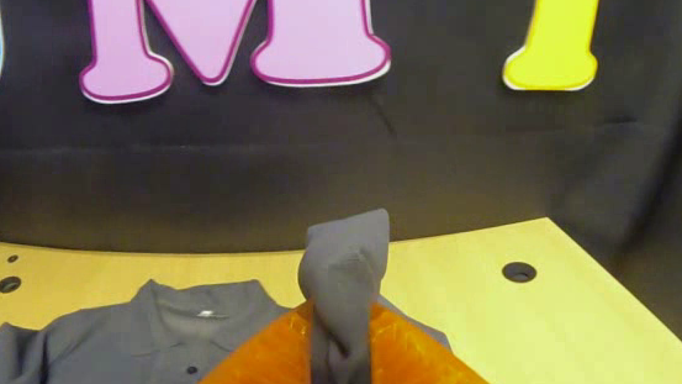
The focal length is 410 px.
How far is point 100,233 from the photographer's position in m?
0.552

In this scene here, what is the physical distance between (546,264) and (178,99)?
0.573m

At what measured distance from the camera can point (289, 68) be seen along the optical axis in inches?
15.72

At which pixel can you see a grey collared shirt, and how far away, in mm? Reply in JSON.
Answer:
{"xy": [94, 372], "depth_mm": 368}

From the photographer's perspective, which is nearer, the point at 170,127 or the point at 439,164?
the point at 170,127

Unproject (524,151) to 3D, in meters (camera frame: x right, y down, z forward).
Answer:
(0.275, -0.061, 0.543)

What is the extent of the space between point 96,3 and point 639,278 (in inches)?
40.35

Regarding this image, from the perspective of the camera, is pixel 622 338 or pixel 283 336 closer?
pixel 283 336

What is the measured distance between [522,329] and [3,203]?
2.531ft

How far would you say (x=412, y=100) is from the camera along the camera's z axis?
0.455m

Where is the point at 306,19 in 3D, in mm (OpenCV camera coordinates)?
(-35, -197, 365)

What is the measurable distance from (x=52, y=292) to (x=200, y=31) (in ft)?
1.702

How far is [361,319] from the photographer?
121mm

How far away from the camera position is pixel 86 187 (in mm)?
480

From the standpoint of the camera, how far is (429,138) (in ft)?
1.640

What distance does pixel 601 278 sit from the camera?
1.604 ft

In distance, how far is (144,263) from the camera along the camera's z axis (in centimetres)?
58.8

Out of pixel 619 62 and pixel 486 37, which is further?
pixel 619 62

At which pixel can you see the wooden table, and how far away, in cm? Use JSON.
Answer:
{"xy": [599, 347], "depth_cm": 37.3}
